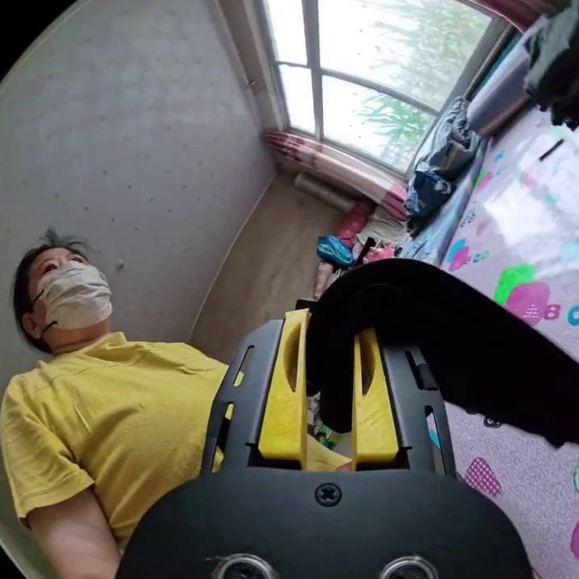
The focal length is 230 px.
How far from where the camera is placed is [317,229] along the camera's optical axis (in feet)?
12.139

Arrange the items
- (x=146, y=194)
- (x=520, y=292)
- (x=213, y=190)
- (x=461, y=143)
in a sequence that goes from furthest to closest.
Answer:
(x=213, y=190) > (x=146, y=194) > (x=461, y=143) > (x=520, y=292)

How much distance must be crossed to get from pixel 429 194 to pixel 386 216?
1724 millimetres

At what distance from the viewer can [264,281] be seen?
384.9 centimetres

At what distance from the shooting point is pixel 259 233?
3.972 m

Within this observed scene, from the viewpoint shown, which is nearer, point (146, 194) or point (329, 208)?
point (146, 194)

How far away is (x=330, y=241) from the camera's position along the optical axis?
312.0 cm

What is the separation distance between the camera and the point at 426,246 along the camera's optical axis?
1235mm

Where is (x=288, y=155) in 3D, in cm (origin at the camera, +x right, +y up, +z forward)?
(-6.8, 194.6, 306.8)

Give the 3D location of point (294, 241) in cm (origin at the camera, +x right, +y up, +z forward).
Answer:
(7.6, 79.2, 378.1)

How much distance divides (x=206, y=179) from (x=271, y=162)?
1.383 metres

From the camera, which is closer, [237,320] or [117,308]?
[117,308]

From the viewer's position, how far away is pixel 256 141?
299.8cm

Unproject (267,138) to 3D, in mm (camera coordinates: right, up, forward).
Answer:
(-386, 2210, 3007)

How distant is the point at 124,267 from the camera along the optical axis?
2.225m

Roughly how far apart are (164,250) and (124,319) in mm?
995

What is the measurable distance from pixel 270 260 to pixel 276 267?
176mm

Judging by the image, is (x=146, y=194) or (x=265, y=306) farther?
(x=265, y=306)

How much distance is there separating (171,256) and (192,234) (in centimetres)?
40.7

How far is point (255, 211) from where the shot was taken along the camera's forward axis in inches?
158.93

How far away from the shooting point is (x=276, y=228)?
3.894m

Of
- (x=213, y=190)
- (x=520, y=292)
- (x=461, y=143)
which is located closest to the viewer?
(x=520, y=292)

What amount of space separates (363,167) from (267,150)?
159.6cm
